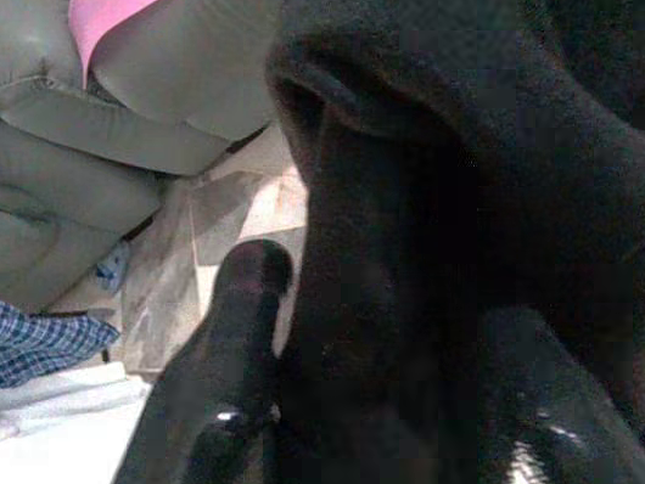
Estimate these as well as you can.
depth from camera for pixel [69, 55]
I'd estimate 0.809 metres.

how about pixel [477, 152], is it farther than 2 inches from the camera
Yes.

